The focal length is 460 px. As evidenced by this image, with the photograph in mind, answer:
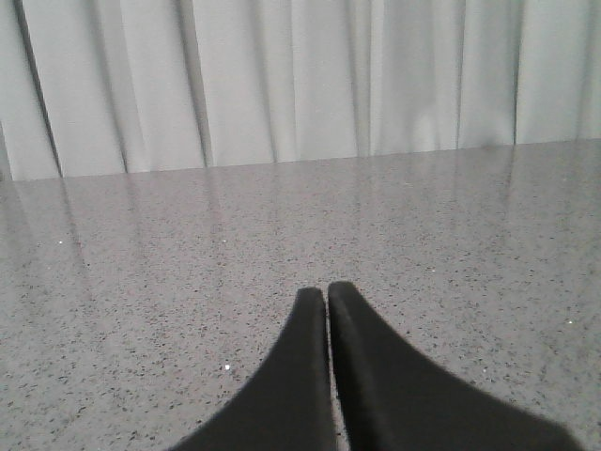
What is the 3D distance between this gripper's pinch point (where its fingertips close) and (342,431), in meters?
0.13

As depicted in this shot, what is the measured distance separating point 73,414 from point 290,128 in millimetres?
532

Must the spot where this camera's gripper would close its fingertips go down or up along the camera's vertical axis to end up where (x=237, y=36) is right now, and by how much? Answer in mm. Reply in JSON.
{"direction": "up", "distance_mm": 269}

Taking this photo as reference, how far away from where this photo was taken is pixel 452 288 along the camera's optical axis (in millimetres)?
356

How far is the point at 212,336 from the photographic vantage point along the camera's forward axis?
319mm

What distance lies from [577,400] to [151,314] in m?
0.28

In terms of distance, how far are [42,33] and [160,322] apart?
0.56m

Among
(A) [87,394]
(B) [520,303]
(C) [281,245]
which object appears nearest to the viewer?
(A) [87,394]

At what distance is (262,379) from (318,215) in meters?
0.45

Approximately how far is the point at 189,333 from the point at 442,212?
29.8 centimetres

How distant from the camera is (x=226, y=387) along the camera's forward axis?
10.71 inches

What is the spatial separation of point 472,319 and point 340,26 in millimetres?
522

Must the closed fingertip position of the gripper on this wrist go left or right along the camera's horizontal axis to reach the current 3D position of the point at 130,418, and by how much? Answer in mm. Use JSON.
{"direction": "left", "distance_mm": 88}

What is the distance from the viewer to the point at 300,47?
662 millimetres

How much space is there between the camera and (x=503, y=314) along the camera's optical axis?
0.32 metres

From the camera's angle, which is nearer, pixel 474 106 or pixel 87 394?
pixel 87 394

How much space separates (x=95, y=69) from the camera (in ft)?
2.35

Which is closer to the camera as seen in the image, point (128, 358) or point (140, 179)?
point (128, 358)

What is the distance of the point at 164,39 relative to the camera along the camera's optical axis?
698 millimetres

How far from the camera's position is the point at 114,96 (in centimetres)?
73.8

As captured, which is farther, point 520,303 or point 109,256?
point 109,256

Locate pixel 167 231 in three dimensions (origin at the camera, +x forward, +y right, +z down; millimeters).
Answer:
(509, -137, 28)

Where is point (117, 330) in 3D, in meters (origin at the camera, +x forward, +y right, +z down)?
(0.334, -0.125, 0.089)

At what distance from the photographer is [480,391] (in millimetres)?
70

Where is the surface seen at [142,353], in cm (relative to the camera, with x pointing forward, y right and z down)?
(30.7, -9.9, 9.7)

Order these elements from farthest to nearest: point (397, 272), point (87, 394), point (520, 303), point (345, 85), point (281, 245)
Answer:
point (345, 85), point (281, 245), point (397, 272), point (520, 303), point (87, 394)

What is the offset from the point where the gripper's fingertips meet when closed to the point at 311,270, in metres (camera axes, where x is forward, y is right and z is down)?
(0.279, 0.016, 0.025)
